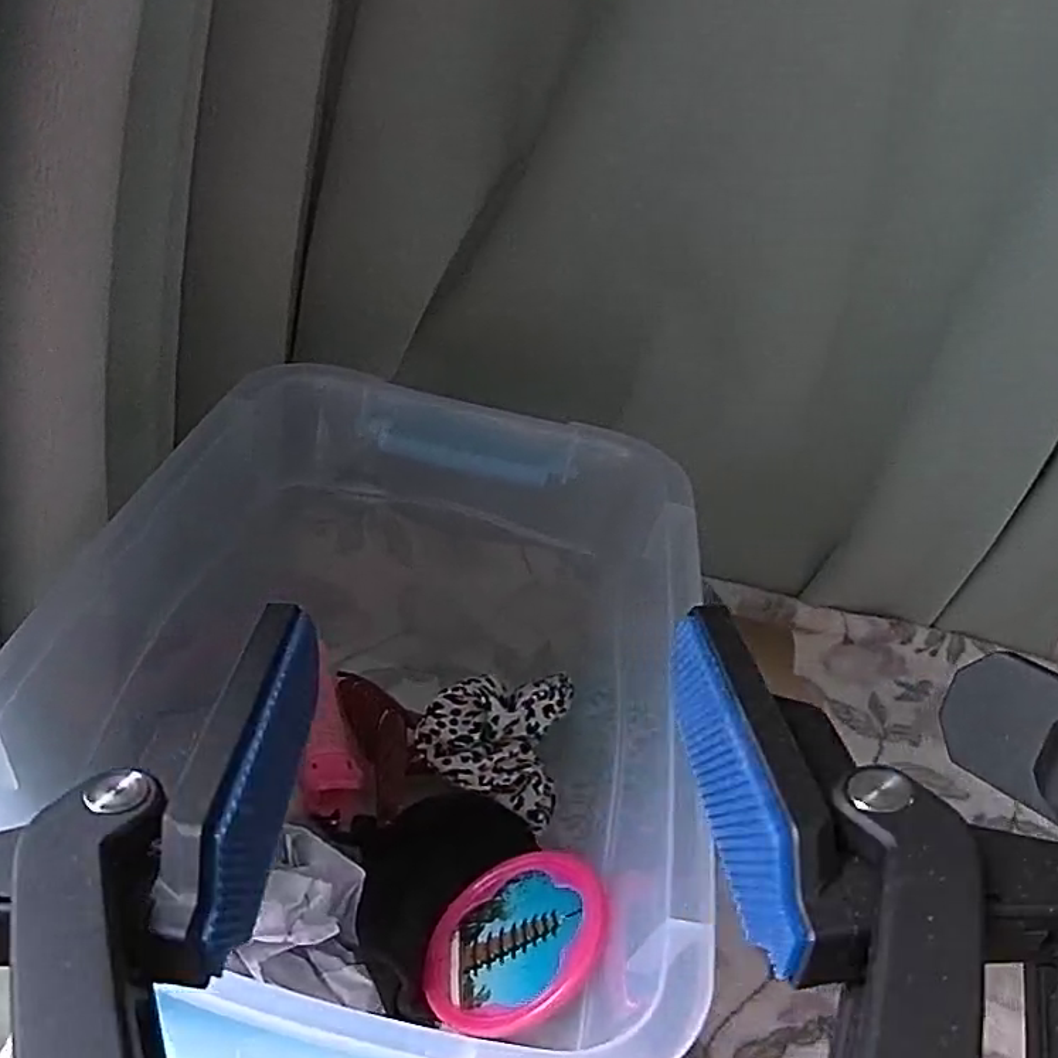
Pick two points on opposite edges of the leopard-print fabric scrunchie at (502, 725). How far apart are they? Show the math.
True span ~ 5.9 cm
Opposite edges: (410, 729), (540, 752)
Span in the image = sqrt((540 - 410)**2 + (752 - 729)**2) = 132 px
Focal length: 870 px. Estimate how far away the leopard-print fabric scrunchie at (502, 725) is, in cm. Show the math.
Distance from the camera = focal length * true span / span in the image = 870 * 5.9 / 132 = 38.9 cm
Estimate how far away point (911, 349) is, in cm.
46.4
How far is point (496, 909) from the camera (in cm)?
25.4
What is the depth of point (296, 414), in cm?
40.7
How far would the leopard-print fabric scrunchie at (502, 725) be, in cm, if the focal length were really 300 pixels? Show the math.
Distance from the camera = focal length * true span / span in the image = 300 * 5.9 / 132 = 13.4 cm
